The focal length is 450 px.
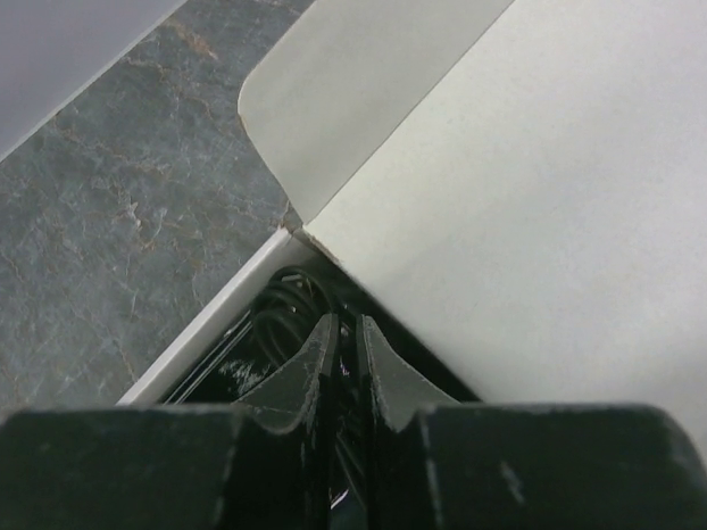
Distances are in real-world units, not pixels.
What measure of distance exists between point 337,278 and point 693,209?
0.114m

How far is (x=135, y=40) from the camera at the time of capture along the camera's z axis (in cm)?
33.0

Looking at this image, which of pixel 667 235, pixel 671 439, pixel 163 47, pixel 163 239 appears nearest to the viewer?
pixel 671 439

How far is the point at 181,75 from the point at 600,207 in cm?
28.1

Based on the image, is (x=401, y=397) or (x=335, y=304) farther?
(x=335, y=304)

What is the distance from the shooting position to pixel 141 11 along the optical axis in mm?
339

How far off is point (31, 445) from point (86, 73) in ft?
1.284

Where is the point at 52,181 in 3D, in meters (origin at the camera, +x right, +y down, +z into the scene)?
(-0.215, -0.060, 0.315)

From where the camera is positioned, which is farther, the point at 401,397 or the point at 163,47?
the point at 163,47

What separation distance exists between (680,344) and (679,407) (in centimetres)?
1.7

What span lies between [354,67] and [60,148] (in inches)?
11.16

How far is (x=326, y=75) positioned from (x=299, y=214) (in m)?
0.048

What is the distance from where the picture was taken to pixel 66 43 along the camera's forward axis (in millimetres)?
360

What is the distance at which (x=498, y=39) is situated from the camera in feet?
0.522

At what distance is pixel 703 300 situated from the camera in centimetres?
11.9

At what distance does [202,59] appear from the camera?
301mm

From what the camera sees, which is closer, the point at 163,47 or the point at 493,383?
the point at 493,383

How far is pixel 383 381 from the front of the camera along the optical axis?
92 mm

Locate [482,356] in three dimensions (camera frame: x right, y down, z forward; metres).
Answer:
(0.039, 0.028, 0.134)

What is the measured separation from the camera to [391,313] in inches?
5.78

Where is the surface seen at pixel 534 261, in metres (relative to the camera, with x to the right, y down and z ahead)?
(0.055, -0.001, 0.135)

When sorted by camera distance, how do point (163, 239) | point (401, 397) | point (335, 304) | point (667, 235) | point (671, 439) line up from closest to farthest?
point (671, 439)
point (401, 397)
point (667, 235)
point (335, 304)
point (163, 239)

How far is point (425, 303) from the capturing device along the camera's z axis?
143 mm
